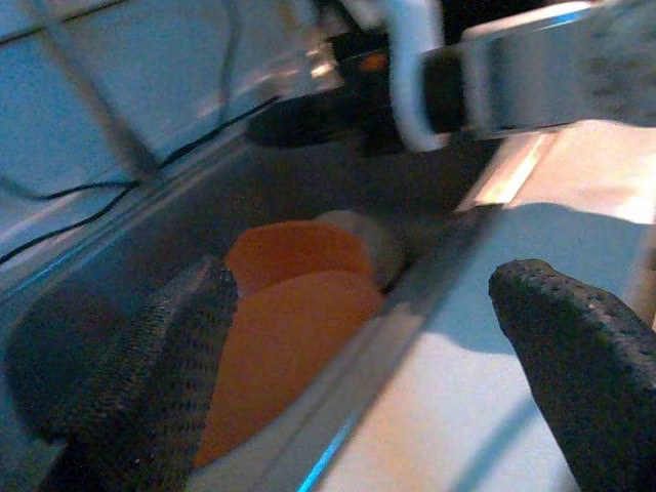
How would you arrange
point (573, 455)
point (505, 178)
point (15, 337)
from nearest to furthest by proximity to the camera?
point (573, 455) < point (505, 178) < point (15, 337)

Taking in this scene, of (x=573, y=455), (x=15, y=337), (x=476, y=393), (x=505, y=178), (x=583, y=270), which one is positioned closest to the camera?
(x=573, y=455)

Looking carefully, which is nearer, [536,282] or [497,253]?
[536,282]

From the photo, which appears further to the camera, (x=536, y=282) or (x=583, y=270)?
(x=583, y=270)

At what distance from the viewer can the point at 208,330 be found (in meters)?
0.083

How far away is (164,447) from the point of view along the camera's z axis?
0.066 m

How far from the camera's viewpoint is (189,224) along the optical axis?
1.672 ft

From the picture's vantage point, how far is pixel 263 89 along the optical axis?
2.186ft

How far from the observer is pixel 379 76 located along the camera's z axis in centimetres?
23.3

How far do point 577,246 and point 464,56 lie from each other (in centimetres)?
11.8

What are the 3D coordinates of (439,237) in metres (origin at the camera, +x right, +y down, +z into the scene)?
(0.069, -0.010, 0.265)

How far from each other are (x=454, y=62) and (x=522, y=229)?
104mm

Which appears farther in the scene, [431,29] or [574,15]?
[431,29]

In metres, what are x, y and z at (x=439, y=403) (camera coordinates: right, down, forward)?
(0.046, 0.064, 0.177)

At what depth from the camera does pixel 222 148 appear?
559mm

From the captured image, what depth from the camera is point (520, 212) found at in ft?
0.850

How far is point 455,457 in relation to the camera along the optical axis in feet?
0.517

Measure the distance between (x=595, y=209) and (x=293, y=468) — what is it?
21.8cm

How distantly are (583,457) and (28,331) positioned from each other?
448mm

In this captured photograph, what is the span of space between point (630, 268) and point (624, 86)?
86 mm

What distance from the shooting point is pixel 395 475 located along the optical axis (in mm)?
159

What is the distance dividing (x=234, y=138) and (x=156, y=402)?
552mm

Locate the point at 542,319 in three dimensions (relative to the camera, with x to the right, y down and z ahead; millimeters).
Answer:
(42, 13, 82)
